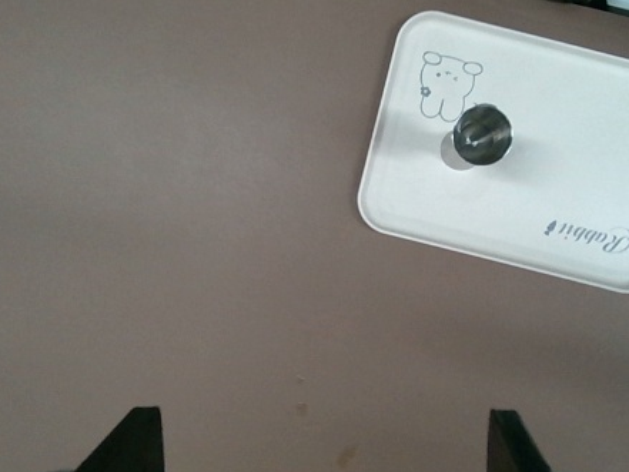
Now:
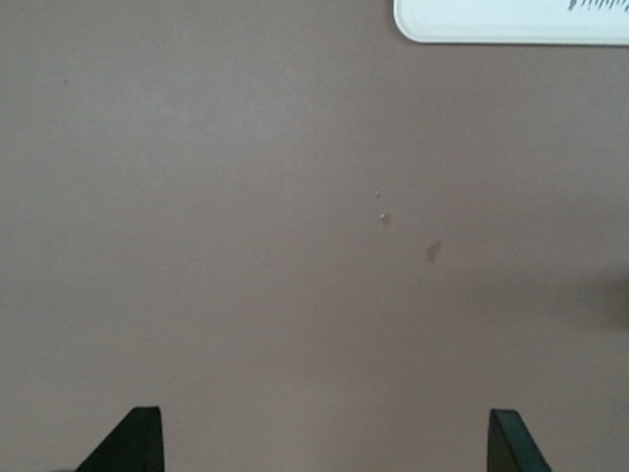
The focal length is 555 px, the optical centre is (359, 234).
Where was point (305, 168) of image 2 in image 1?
[225, 334]
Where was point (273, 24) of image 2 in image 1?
[224, 173]
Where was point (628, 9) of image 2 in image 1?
[606, 248]
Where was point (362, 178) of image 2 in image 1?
[285, 359]
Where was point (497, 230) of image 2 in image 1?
[420, 448]
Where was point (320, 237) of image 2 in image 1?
[224, 412]
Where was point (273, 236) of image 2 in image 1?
[172, 398]
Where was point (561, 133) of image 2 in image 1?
[510, 360]
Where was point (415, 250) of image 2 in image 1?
[326, 449]
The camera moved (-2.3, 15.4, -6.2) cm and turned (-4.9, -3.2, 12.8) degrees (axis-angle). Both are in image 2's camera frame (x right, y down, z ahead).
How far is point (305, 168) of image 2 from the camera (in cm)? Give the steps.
Same point in image 1: (225, 334)
Lens distortion: small
With the camera's turn undone = (225, 334) rotated by (4.9, 3.2, -12.8) degrees = (278, 308)
Disparity in y = 308 - 168 = 140 px
Pixels from centre = 308 - 234 = 74 px
Depth = (focal length × move down - pixels from centre × move ahead) / disparity = (555 × 15.4 - 74 × (-6.2)) / 140 = (8547 - (-458.8)) / 140 = 9005.8 / 140 = 64.3 cm
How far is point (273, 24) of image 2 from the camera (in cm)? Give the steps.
Same point in image 1: (224, 173)
Lens distortion: small
With the camera's turn undone = (224, 173) rotated by (4.9, 3.2, -12.8) degrees = (240, 154)
Disparity in y = 154 - 24 = 130 px
Pixels from centre = 154 - 234 = -80 px
Depth = (focal length × move down - pixels from centre × move ahead) / disparity = (555 × 15.4 - (-80) × (-6.2)) / 130 = (8547 - 496) / 130 = 8051 / 130 = 61.9 cm
